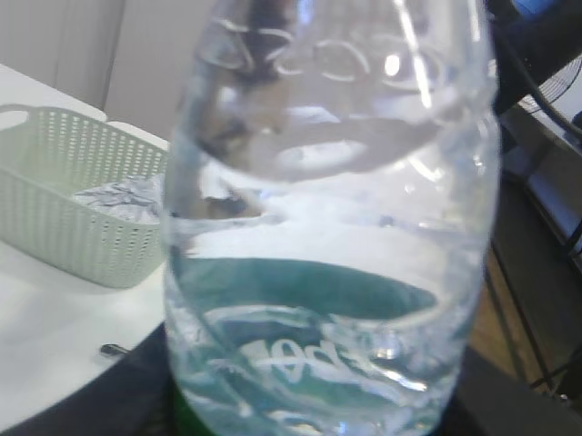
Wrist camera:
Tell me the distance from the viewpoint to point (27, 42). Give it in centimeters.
About 134.0cm
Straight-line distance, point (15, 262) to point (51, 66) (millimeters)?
About 1302mm
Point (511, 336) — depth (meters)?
About 1.993m
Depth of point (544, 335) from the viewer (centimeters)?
About 210.3cm
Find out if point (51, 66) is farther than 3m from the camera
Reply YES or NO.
NO
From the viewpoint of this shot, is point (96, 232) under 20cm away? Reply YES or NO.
NO
